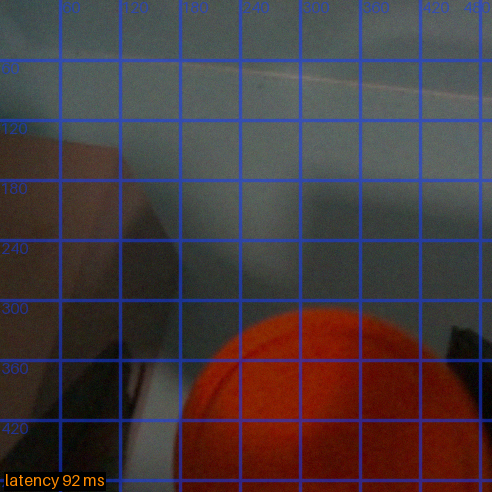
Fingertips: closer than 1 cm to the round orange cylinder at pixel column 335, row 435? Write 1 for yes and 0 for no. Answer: 0
